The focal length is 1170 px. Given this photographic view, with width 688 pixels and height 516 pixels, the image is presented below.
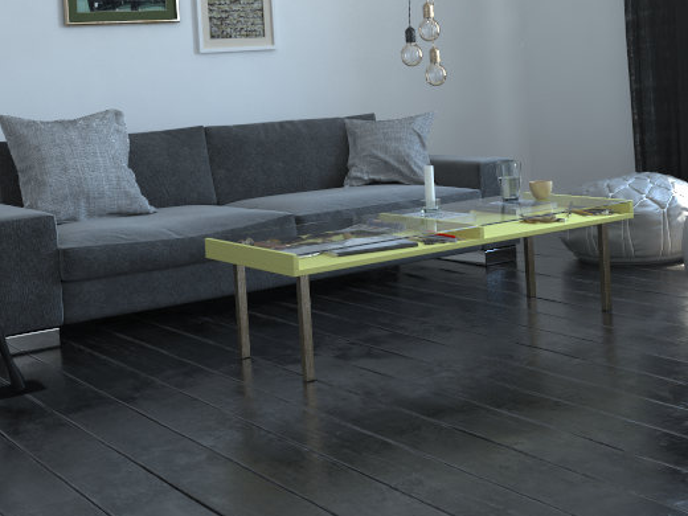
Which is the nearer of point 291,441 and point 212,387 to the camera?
point 291,441

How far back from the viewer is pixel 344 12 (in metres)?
6.16

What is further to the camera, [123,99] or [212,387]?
[123,99]

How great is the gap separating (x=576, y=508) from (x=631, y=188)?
9.48 feet

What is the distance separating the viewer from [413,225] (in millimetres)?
9549

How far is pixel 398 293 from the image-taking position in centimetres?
490

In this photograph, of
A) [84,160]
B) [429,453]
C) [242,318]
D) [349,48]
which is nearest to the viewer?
[429,453]

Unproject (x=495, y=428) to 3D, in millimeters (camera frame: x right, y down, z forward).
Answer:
(384, 425, 2997)

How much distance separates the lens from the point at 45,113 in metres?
5.40

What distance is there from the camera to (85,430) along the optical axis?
3303 millimetres

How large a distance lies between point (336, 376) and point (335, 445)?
25.9 inches

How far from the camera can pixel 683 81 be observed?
5.61 metres

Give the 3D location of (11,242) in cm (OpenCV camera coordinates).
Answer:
(-116, -6, 423)

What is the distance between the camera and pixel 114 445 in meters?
3.15

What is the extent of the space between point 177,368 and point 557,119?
136 inches

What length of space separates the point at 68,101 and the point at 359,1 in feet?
5.47

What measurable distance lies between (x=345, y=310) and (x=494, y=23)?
2733 mm

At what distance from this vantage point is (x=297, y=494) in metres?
2.68

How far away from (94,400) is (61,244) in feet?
3.09

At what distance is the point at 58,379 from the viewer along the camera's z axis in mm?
3900

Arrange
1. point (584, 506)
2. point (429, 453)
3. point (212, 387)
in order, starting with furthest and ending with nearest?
point (212, 387)
point (429, 453)
point (584, 506)

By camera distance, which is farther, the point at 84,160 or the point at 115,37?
the point at 115,37

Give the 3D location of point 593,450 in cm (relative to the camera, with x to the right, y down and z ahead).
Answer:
(59, 45, 277)
